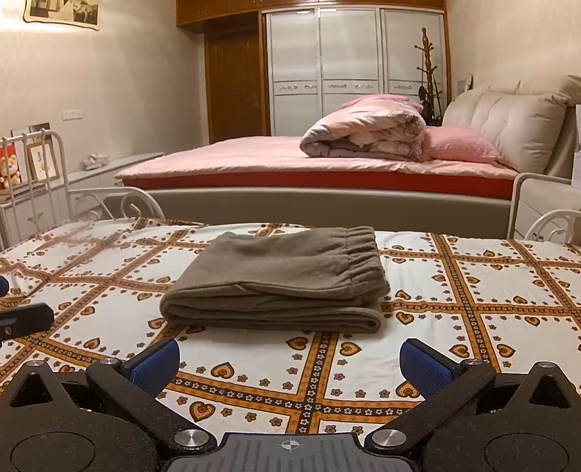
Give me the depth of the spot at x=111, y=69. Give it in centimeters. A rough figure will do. 270 centimeters
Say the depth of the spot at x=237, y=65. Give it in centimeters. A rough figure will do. 410 centimeters
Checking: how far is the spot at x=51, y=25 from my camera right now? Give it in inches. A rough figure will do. 73 inches
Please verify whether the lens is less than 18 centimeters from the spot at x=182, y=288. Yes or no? No
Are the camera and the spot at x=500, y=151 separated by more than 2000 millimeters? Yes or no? No
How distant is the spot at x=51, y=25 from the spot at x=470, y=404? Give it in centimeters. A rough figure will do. 328 centimeters
